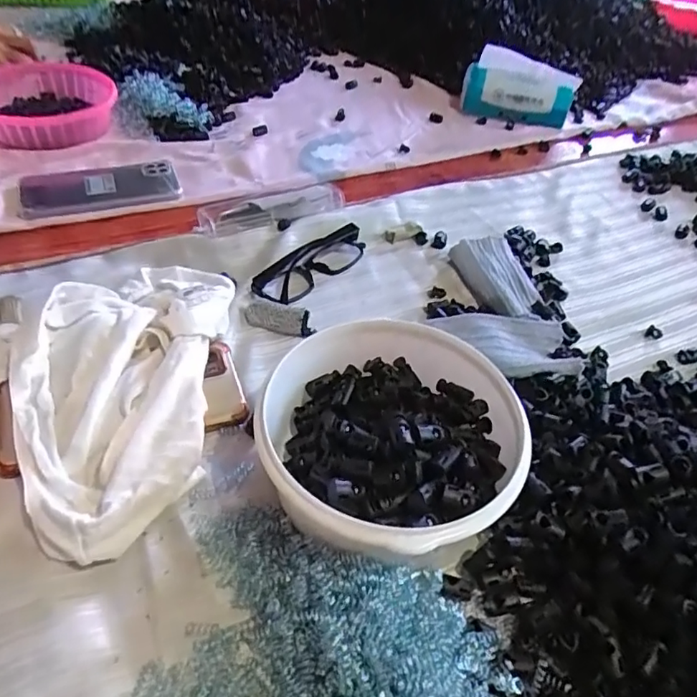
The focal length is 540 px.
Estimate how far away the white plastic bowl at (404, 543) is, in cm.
35.8
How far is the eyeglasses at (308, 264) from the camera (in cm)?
52.5
